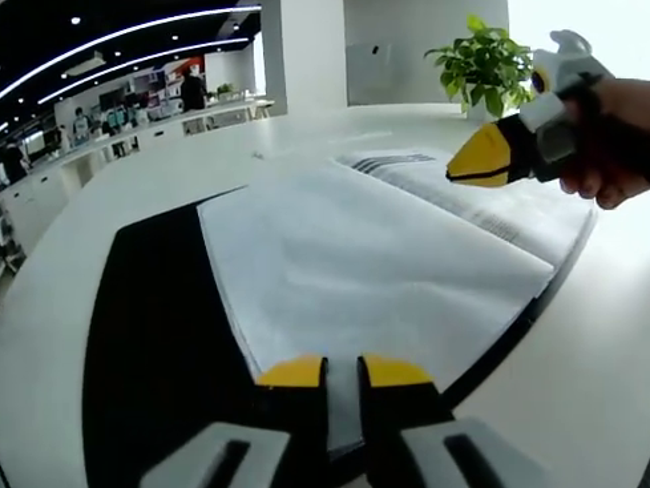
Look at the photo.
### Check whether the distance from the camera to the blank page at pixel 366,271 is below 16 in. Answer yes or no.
yes

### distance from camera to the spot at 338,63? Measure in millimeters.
2586 mm

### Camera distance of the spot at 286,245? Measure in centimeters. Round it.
21 cm

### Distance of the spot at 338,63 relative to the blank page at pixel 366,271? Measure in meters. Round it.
3.12 m

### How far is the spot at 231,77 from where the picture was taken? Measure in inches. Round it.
219 in

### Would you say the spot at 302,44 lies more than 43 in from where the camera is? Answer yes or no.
yes

